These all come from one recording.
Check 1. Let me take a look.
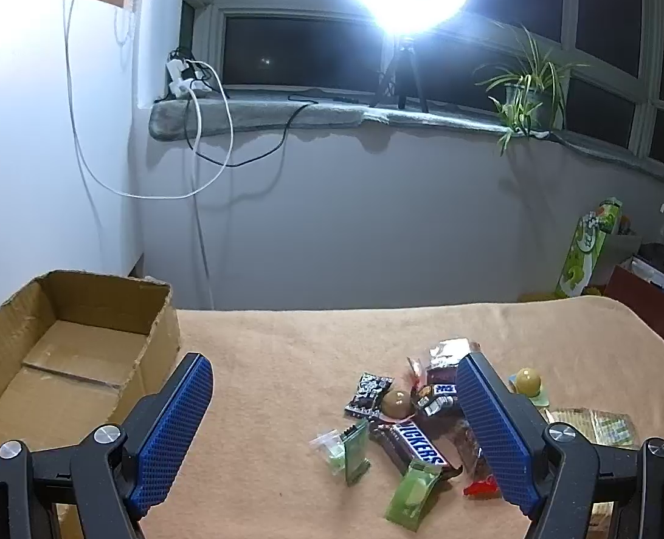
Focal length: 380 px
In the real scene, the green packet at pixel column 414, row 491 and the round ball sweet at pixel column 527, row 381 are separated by 168 mm, point to point.
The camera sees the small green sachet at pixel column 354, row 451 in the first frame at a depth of 228 mm.
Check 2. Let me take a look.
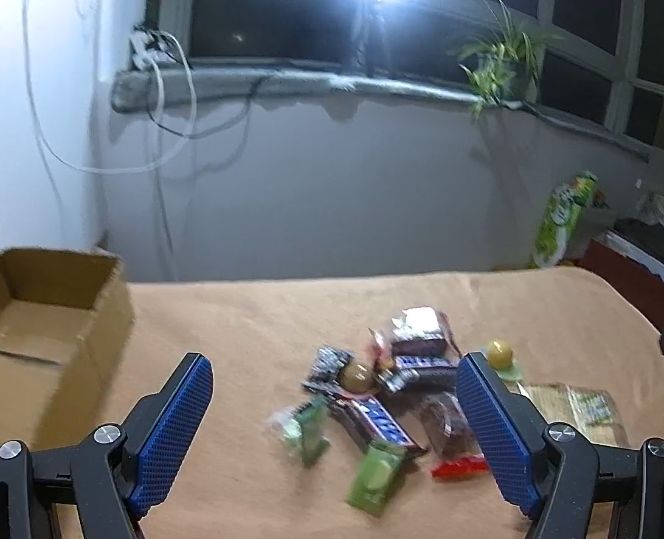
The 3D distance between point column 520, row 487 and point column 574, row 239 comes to 980 mm.
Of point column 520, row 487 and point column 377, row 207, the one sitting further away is point column 377, row 207.
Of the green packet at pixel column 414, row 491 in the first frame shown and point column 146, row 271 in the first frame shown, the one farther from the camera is point column 146, row 271 in the first frame shown.
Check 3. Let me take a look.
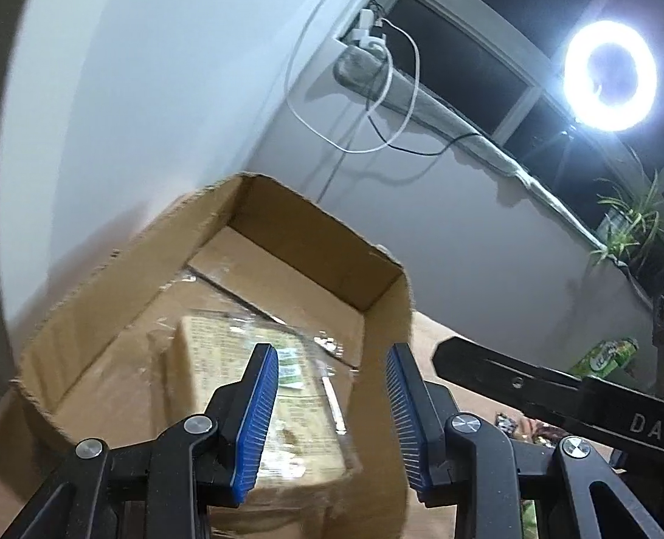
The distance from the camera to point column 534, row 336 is 925 mm.
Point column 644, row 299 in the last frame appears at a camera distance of 829 mm.
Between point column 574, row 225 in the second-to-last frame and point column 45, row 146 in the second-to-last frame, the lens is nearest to point column 45, row 146 in the second-to-last frame.
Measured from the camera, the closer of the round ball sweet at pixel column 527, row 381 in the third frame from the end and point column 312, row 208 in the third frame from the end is the round ball sweet at pixel column 527, row 381 in the third frame from the end.
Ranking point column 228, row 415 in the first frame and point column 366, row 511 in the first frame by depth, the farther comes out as point column 228, row 415 in the first frame.
